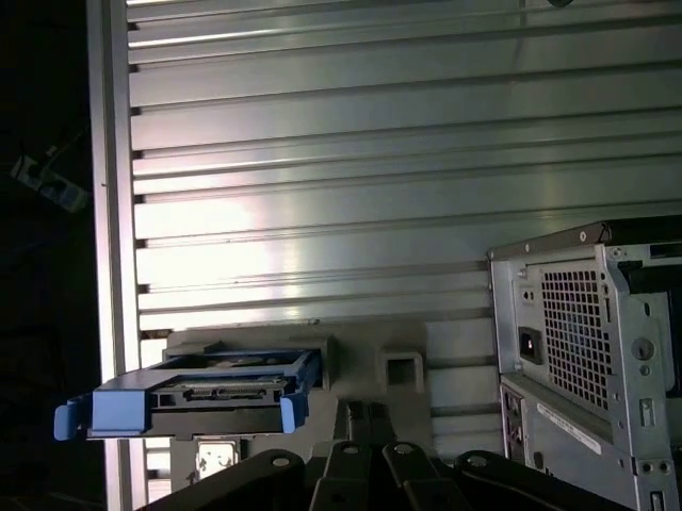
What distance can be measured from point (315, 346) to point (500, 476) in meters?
0.22

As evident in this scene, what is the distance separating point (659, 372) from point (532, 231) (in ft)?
0.63

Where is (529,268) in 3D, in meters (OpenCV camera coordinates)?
(0.136, 0.006, 0.305)

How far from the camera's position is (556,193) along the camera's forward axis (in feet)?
1.17

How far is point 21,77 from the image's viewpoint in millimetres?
1237

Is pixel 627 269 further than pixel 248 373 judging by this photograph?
No

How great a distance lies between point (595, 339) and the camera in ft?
0.73

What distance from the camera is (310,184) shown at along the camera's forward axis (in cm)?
36.4

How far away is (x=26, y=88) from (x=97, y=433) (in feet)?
4.74

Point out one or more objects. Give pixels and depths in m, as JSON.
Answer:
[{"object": "disk", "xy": [218, 397], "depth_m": 0.206}, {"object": "computer case", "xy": [575, 352], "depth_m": 0.245}, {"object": "ribbed metal table", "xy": [321, 160], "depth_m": 0.365}, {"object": "grey holder", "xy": [375, 345], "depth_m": 0.350}]

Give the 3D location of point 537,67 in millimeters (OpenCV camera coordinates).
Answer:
(170, -168, 361)

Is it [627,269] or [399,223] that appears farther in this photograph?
[399,223]

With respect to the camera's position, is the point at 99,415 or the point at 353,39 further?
the point at 353,39

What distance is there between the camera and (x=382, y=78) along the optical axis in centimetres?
36.6

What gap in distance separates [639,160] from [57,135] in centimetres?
142.3

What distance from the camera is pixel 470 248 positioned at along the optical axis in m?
0.36

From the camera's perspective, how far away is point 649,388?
17.8 centimetres

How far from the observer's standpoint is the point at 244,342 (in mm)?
355
